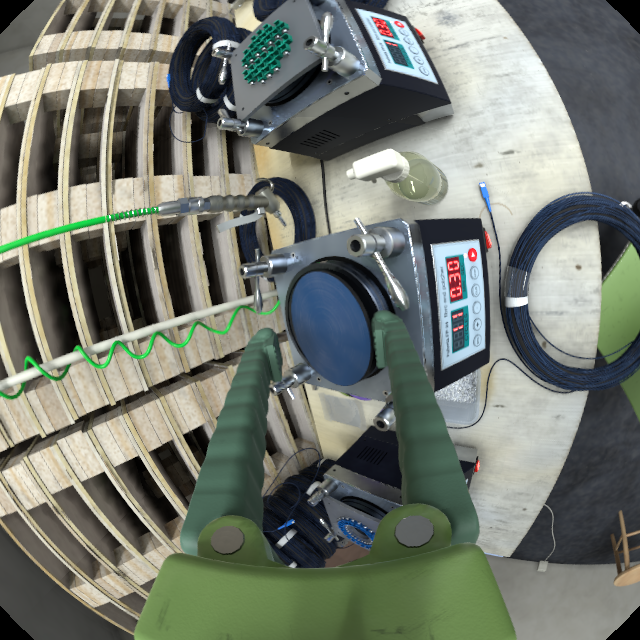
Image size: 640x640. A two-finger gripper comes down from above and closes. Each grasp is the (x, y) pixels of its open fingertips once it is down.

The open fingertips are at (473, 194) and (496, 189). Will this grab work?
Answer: Yes

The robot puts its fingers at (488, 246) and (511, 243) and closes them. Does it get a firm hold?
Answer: No

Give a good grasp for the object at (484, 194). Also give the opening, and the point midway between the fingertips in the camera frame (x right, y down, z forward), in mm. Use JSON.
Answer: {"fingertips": [[471, 193], [497, 192]], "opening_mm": 40, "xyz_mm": [235, -182, 285]}

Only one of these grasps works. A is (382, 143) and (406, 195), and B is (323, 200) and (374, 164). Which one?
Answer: A

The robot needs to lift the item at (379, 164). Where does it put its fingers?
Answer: [[366, 197], [405, 139]]

